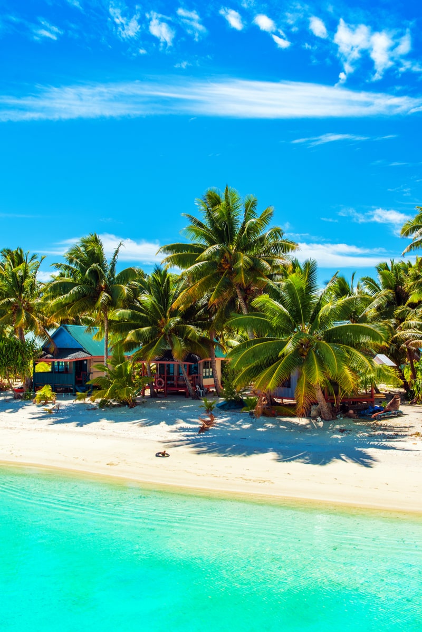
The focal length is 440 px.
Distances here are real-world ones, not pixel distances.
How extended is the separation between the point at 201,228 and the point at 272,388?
30.4 feet

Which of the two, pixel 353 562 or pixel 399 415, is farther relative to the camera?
pixel 399 415

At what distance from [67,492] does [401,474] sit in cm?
838

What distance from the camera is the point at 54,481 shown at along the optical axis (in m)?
11.8

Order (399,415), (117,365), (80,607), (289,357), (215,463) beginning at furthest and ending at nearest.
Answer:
(117,365), (399,415), (289,357), (215,463), (80,607)

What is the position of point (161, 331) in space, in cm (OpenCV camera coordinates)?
(-245, 74, 2170)

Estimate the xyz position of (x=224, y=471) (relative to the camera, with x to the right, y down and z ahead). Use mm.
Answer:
(376, 4180, 11875)

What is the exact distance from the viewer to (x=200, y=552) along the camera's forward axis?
840 centimetres

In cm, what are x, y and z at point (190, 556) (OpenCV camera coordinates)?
(-39, 451, 826)

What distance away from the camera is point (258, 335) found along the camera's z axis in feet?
60.1

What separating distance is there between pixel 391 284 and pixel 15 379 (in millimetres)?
22642

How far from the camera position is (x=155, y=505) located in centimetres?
1013

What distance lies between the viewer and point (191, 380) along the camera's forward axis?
25.4 meters

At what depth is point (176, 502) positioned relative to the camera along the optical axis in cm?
1023

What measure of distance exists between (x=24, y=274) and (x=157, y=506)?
18718 mm

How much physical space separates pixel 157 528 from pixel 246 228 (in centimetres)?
1350

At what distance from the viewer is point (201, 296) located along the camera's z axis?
20594mm

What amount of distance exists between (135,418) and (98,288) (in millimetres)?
8397

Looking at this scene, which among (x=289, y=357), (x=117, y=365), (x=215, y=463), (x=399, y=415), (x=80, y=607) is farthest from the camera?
(x=117, y=365)

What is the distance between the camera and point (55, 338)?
87.5 ft

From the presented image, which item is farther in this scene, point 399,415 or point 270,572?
point 399,415

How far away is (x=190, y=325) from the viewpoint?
2156 cm

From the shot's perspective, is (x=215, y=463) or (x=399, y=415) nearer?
(x=215, y=463)
